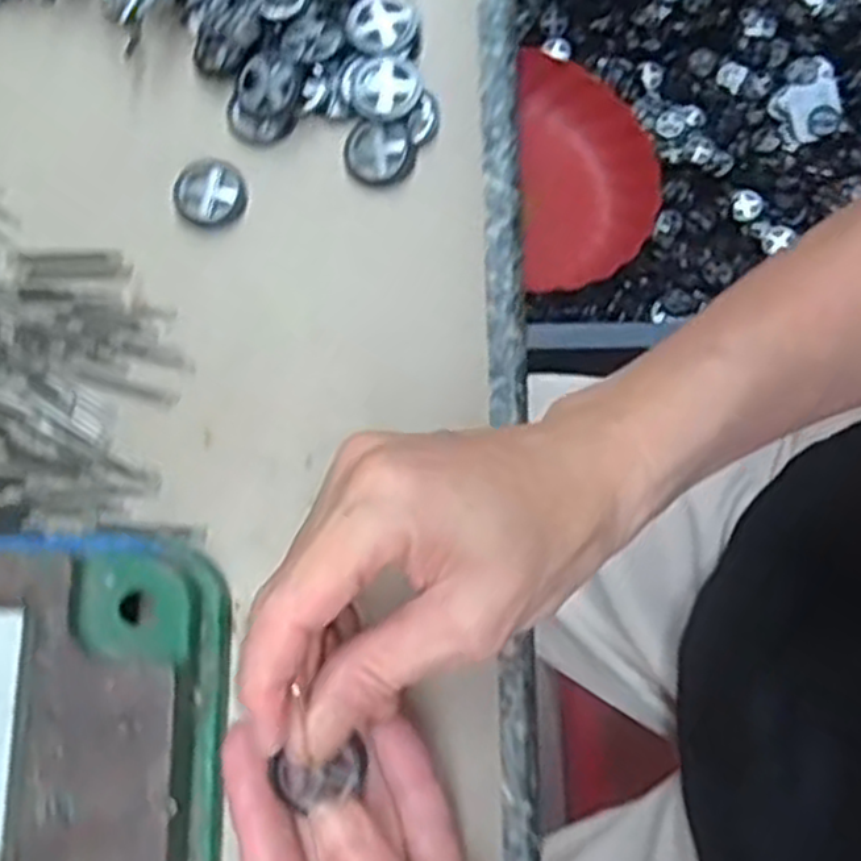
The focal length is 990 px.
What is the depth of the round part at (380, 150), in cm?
38.7
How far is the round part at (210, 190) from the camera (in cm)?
38.6
